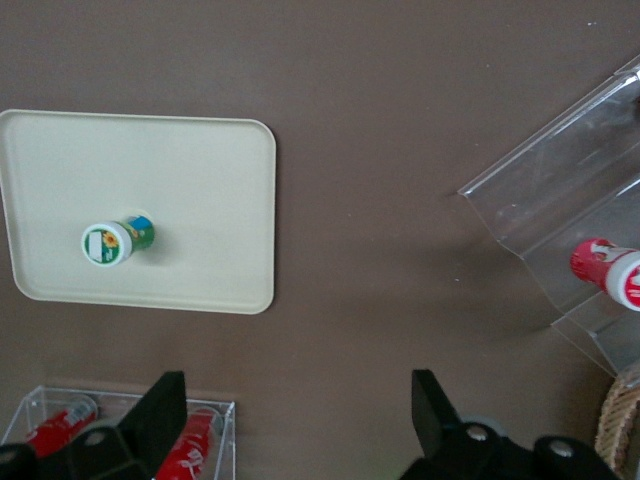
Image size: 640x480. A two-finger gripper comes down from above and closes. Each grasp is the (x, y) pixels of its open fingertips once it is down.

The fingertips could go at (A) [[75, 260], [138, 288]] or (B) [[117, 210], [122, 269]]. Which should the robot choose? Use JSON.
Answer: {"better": "B", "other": "misses"}

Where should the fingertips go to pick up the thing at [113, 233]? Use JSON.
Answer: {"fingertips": [[102, 213], [128, 267]]}

